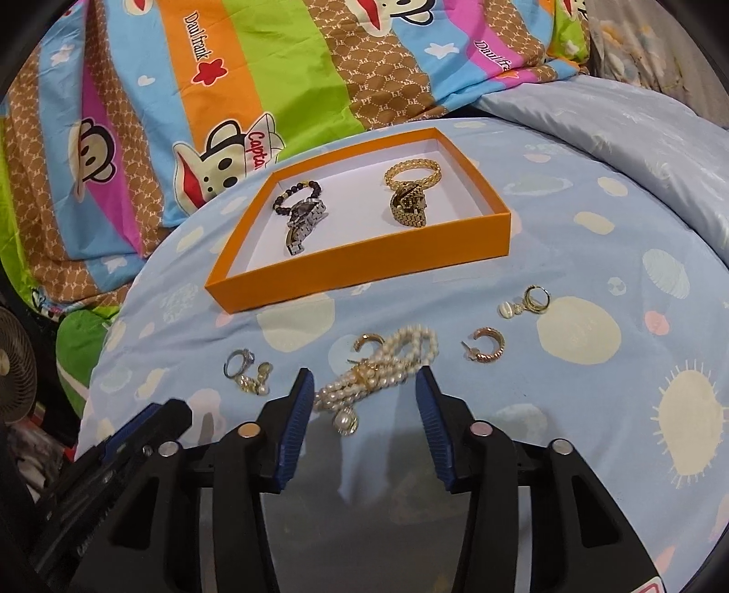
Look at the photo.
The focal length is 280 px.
- Estimate depth: pixel [385, 150]. Give it in cm. No need to be exact. Leave out the unit.
= 29
- Estimate the camera's range to pixel [471, 183]. Give it in cm. No need to be exact. Leave out the unit.
= 20
- distance camera pixel [424, 270]
Give it in cm. No need to be exact. Leave out the unit.
= 17
- Camera distance of pixel [191, 167]? Give it in cm. No need to be exact. Leave out the unit.
= 37
- Measure how far pixel [306, 232] and pixel [191, 167] are from each other. Give it in cm. No need to be exact. Leave out the unit.
= 33
- From the camera's point of view, which is nearer: pixel [544, 467] or pixel [306, 232]?
= pixel [544, 467]
- How far away does pixel [255, 104] sit from the point where this was shot? Give it in cm. No need to be exact. Leave out the unit.
= 36
